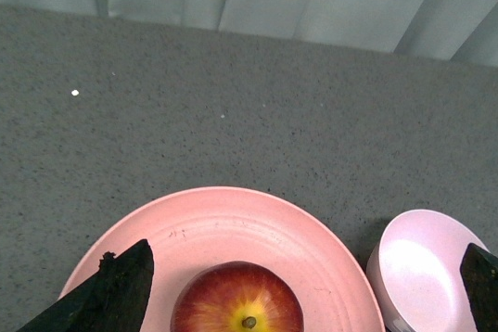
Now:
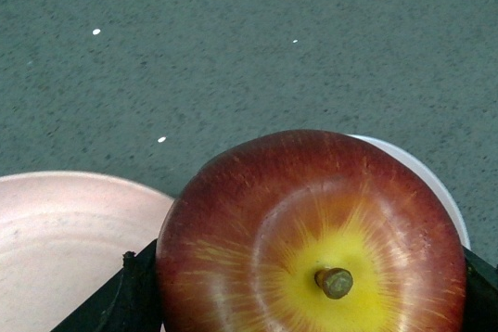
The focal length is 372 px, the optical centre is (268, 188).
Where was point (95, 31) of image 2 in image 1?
[264, 106]
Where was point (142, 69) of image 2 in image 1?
[292, 137]
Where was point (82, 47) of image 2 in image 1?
[256, 115]
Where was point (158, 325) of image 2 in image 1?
on the gripper
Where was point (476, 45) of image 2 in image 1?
out of view
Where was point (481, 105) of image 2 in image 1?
out of view
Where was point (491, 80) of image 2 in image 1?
out of view
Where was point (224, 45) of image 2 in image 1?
[344, 134]
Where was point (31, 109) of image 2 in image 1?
[225, 148]
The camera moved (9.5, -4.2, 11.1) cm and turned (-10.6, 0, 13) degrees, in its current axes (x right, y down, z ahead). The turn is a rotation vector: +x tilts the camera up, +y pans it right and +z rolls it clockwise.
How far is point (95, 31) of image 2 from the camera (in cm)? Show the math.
Same point in image 1: (264, 106)
Lens distortion: small
Without the rotation = (264, 106) rotated by (10.6, 0, -13) degrees = (236, 34)
Shift in x = 236 - 95 = 141 px
Pixels from centre = 236 - 268 = -32 px
Depth = (focal length * move right - pixels from centre * move ahead) / shift = (372 * 9.5 - (-32) * 11.1) / 141 = (3534 - (-355.2)) / 141 = 3889.2 / 141 = 27.6 cm
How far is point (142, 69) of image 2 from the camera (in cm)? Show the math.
Same point in image 1: (292, 137)
Lens distortion: small
Without the rotation = (292, 137) rotated by (10.6, 0, -13) degrees = (272, 60)
Shift in x = 272 - 142 = 130 px
Pixels from centre = 272 - 268 = 4 px
Depth = (focal length * move right - pixels from centre * move ahead) / shift = (372 * 9.5 - 4 * 11.1) / 130 = (3534 - 44.4) / 130 = 3489.6 / 130 = 26.8 cm
